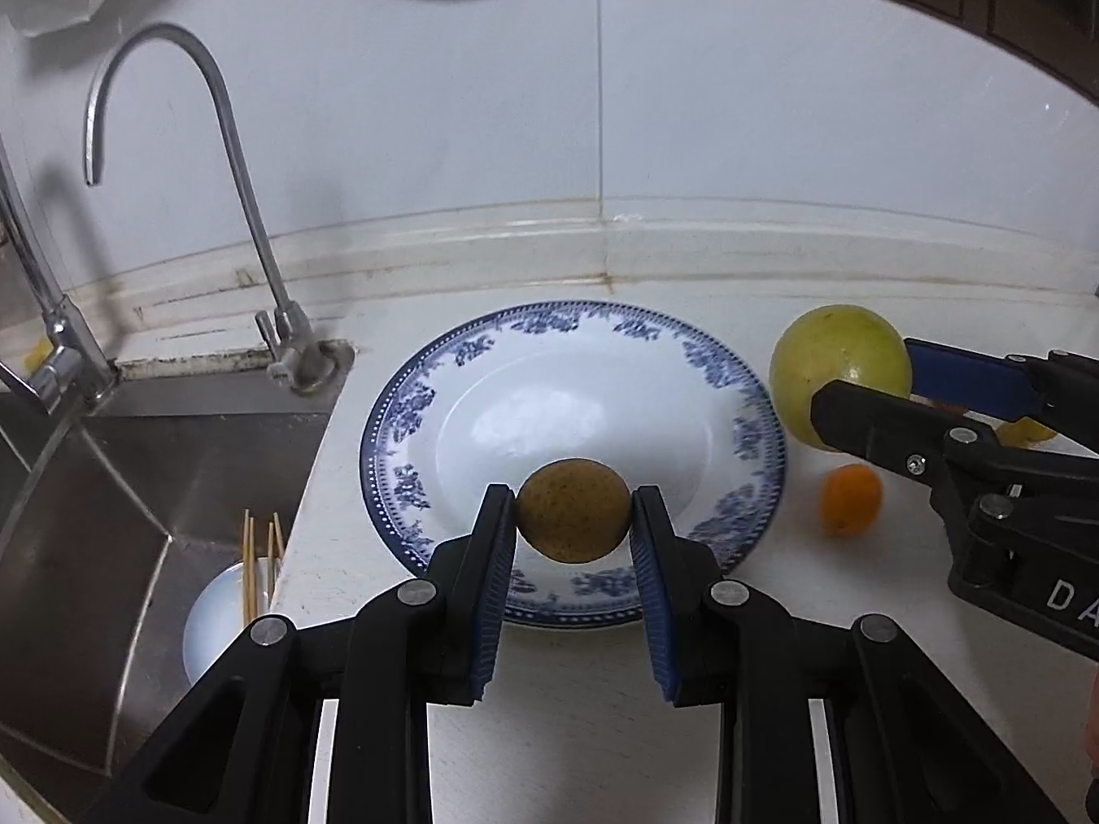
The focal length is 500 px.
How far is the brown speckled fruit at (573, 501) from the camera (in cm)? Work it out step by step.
Real size ≈ 2.5 cm
Opposite edges: (573, 459), (573, 563)
Apparent size = 563 - 459 = 104 px
Depth = focal length * real size / apparent size = 500 * 2.5 / 104 = 12.0 cm
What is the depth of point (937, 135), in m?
0.31
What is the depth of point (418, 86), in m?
0.29
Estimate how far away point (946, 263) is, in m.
0.38
